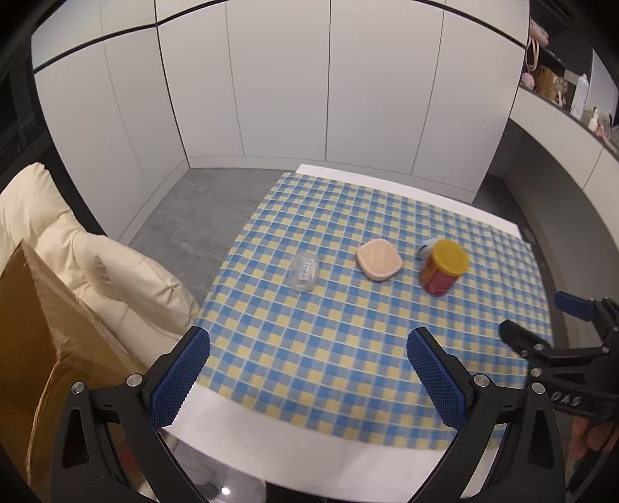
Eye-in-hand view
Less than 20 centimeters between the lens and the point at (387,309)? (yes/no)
no

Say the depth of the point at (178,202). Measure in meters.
1.151 meters from the camera.

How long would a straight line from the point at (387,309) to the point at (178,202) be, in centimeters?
roughly 124.8 centimeters

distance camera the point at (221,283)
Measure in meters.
The camera is 0.315 meters from the point at (221,283).

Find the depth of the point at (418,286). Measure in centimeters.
That's 31.3 centimeters.

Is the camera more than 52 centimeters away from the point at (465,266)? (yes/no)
no

